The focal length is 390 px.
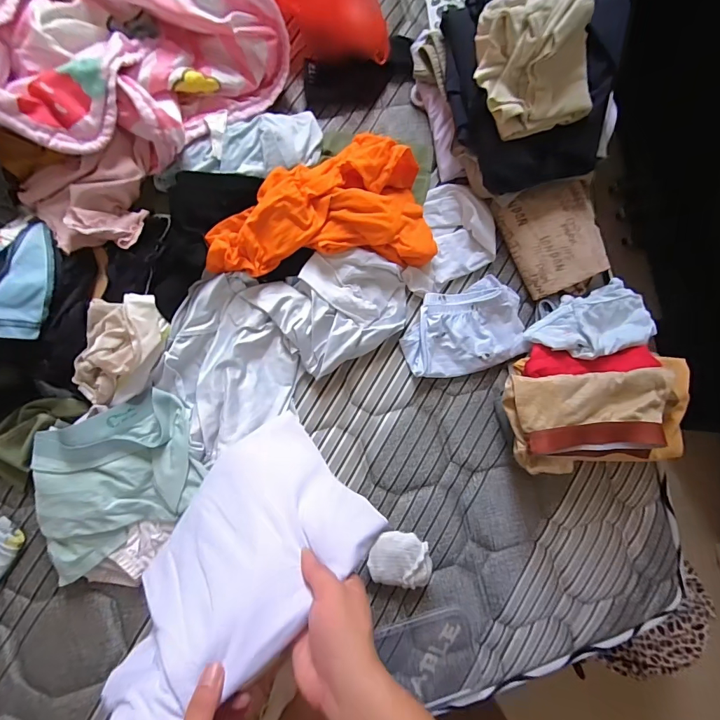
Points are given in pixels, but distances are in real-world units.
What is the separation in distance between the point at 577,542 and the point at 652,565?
0.446 feet

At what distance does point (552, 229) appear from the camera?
597 millimetres

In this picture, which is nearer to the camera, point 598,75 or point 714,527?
point 598,75

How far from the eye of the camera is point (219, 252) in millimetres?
500

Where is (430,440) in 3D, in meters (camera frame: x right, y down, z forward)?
(0.105, 0.121, 0.585)

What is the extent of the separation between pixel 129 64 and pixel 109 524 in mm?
565

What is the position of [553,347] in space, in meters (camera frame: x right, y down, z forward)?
(0.278, -0.018, 0.560)

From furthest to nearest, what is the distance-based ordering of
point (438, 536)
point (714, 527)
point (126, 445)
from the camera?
point (714, 527) → point (438, 536) → point (126, 445)

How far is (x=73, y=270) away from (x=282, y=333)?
0.883 feet

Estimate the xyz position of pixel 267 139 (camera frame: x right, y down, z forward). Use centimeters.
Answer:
(-12.8, -30.4, 53.8)

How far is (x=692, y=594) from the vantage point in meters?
0.871

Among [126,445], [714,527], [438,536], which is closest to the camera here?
[126,445]

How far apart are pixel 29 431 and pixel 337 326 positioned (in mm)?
417

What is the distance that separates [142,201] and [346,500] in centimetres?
47.3

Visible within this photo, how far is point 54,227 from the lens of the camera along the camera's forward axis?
48.7 centimetres

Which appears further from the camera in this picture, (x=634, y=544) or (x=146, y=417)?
(x=634, y=544)

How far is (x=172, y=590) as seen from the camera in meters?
0.406

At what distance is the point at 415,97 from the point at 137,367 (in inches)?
23.11

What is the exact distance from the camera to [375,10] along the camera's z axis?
0.570 meters

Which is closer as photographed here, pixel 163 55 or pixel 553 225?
pixel 163 55

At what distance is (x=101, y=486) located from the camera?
48.9 centimetres

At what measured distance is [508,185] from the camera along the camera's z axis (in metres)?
0.571

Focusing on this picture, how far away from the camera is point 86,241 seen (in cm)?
50.5
